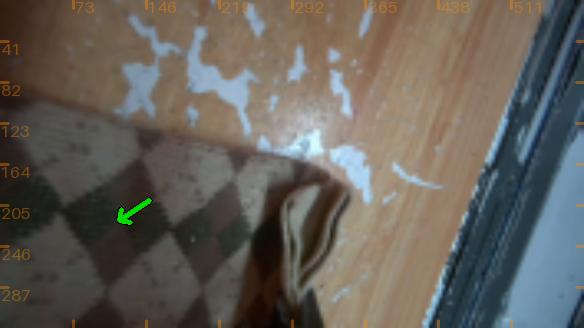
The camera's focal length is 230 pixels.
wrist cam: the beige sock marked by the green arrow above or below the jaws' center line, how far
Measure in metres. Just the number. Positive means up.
+0.039
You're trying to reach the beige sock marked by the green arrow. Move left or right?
left
